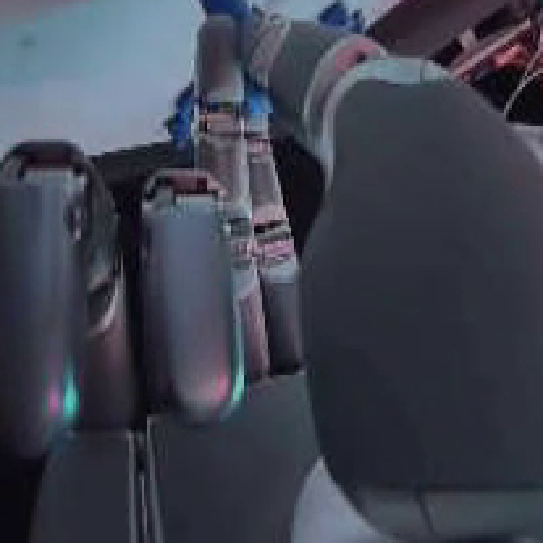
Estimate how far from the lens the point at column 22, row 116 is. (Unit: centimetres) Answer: Close to 17.1 cm.
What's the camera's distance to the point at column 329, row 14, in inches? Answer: It's roughly 8.8 in from the lens.
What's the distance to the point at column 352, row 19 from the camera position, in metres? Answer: The point at column 352, row 19 sits about 0.249 m away.
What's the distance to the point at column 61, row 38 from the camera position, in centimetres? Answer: Close to 13.6 cm.
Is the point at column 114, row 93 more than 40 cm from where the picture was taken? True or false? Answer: false
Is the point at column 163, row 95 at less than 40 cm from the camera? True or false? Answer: true
